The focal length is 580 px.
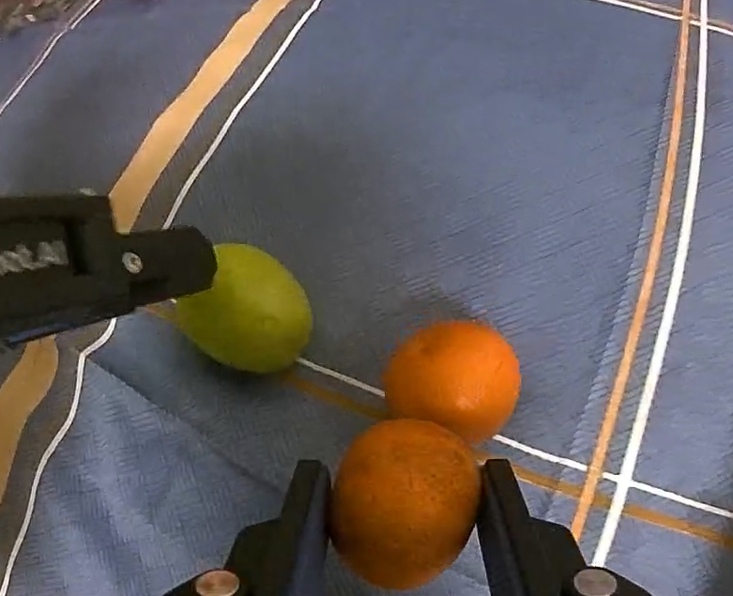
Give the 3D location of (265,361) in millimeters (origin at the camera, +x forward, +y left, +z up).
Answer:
(180, 32, -20)

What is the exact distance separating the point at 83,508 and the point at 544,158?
0.713 feet

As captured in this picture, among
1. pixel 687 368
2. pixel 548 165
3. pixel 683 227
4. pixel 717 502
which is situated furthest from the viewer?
pixel 548 165

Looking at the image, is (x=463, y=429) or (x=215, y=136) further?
(x=215, y=136)

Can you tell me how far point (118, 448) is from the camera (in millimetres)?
192

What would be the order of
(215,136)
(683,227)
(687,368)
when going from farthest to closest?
(215,136) → (683,227) → (687,368)

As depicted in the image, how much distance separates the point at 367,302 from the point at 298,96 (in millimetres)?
116

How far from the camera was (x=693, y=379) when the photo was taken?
157 millimetres

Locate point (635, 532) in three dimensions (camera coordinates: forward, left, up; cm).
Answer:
(14.2, -7.7, -6.7)

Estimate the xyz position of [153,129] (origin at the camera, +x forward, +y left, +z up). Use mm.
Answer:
(271, 109, 87)

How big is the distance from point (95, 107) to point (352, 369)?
0.238 m

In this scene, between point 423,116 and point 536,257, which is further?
point 423,116

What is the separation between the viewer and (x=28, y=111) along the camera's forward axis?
32.9 centimetres

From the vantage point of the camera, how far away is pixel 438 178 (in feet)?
0.698

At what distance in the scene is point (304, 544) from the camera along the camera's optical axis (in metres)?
0.088

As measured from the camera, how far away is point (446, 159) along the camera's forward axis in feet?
0.711

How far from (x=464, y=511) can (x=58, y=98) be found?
35.7 centimetres

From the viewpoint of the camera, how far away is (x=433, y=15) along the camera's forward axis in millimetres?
263

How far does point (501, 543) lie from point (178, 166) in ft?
0.729

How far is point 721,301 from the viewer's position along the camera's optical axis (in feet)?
0.540

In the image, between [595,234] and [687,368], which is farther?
[595,234]

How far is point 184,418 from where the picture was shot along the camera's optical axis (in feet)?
0.630

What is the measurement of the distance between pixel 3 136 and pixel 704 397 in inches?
16.39
